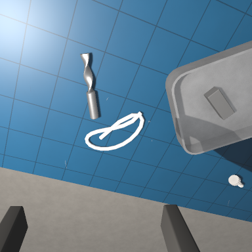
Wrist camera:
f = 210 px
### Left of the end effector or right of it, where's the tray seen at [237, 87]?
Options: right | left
right

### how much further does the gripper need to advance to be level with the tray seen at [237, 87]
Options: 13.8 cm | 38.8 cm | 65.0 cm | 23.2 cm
23.2 cm

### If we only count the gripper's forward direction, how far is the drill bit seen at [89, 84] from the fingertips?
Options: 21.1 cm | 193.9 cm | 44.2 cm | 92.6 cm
21.1 cm

